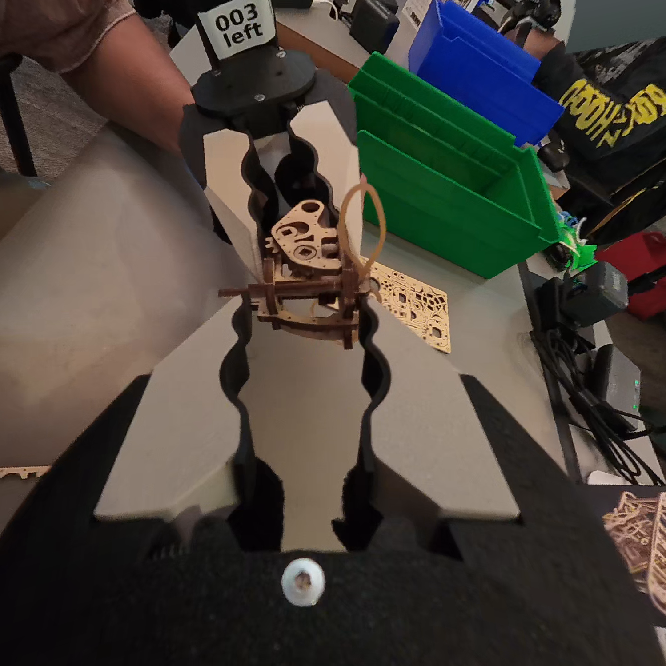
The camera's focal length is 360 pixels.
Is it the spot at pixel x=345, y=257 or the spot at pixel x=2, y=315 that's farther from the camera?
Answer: The spot at pixel x=2, y=315
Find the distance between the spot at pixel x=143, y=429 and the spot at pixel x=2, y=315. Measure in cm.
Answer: 24.9 centimetres
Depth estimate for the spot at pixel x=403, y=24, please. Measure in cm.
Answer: 88.5 centimetres
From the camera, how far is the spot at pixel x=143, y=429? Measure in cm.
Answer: 7.5 centimetres
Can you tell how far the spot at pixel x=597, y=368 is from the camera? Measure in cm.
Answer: 52.3 centimetres
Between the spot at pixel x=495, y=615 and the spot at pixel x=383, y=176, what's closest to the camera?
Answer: The spot at pixel x=495, y=615
